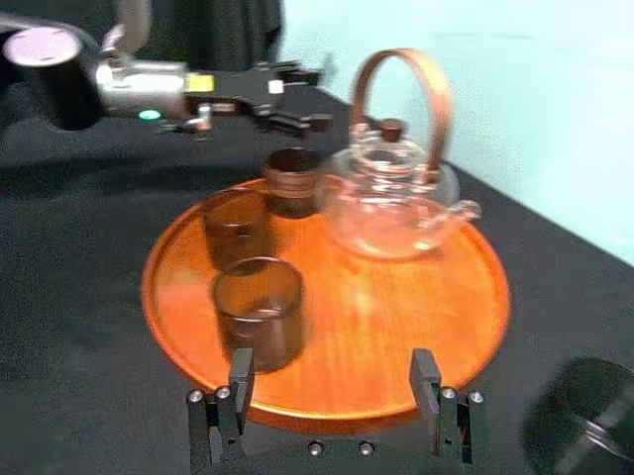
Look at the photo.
- The point at (555, 176) — depth in m?
- 0.452 metres
- Checking: how far is the point at (365, 213) from my camera right now in m?
- 0.366 metres
- Which one is more in the foreground, the tray at (396, 317) or the point at (159, 343)?
- the point at (159, 343)
- Answer this for the image: the point at (140, 361) closer to the camera than the point at (503, 435)? True or false?
- false
- From where this photo was taken, how far away is the point at (504, 304) in m?
- 0.326 metres
- distance from camera to the point at (276, 399) in m?
- 0.270 metres
- What's the 3D distance the point at (504, 304) to the point at (140, 361) in m?
- 0.297 metres
